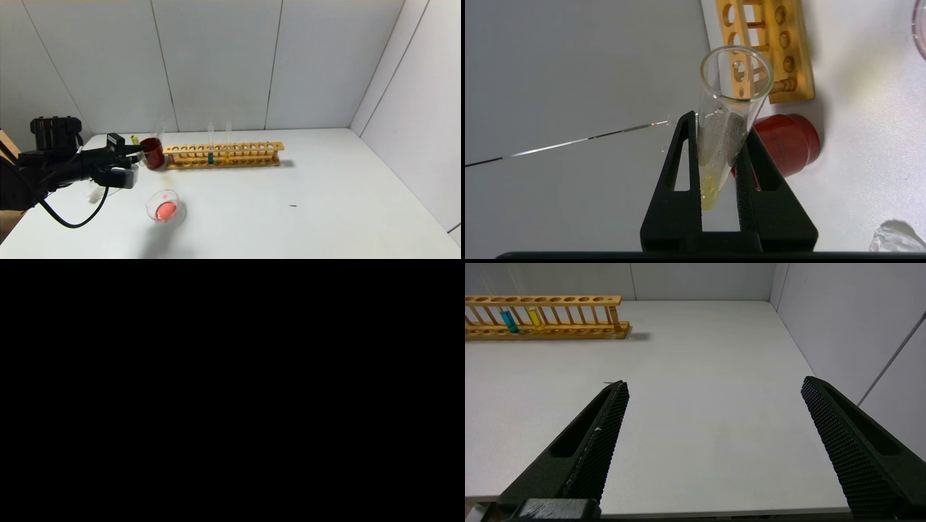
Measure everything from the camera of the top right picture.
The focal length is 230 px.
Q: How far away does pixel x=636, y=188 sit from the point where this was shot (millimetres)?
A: It's 414 millimetres away.
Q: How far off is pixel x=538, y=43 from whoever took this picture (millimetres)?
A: Roughly 353 millimetres from the viewpoint.
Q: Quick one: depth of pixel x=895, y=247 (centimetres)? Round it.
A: 23 centimetres or so.
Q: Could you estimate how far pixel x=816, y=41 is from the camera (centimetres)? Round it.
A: I'd estimate 25 centimetres.
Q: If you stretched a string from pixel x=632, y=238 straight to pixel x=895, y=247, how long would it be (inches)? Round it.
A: About 15 inches, straight-line.
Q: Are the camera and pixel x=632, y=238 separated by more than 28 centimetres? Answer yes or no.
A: yes
